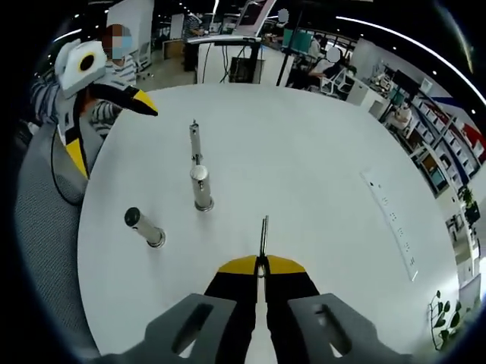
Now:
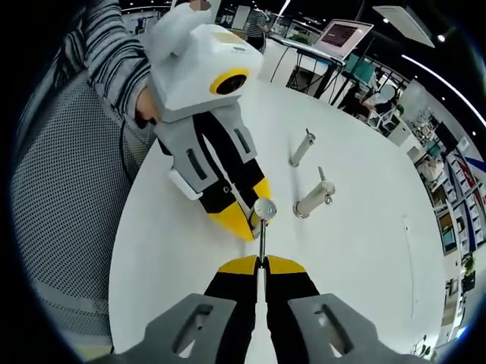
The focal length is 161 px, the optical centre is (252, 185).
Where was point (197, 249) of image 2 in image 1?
[124, 259]
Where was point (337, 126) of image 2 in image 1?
[262, 103]
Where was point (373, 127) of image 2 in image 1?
[328, 94]
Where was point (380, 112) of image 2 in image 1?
[330, 77]
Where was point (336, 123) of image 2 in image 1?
[260, 100]
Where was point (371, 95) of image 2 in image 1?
[317, 63]
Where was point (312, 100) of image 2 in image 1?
[234, 87]
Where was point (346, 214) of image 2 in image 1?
[269, 191]
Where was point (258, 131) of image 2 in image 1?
[167, 140]
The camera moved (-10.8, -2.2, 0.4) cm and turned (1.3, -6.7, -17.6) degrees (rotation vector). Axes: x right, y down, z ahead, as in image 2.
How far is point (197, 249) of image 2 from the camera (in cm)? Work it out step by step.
In image 1: (124, 259)
Lens distortion: too large to triangulate
Estimated depth ~ 15.3 cm
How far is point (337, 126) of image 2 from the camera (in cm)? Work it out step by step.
In image 1: (262, 103)
Lens distortion: too large to triangulate
Estimated depth ~ 40.3 cm
